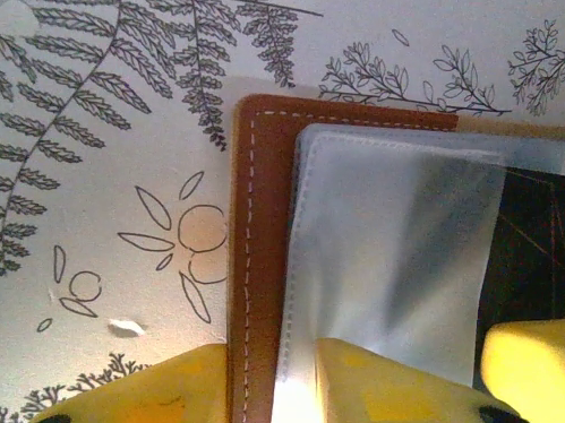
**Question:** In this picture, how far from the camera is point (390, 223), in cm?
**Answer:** Around 10.2 cm

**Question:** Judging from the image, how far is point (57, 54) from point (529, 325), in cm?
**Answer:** Around 11.4 cm

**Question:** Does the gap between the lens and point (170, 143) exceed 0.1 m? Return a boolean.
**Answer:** False

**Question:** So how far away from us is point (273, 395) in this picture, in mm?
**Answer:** Around 99 mm

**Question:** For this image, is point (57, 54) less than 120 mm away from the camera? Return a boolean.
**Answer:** True

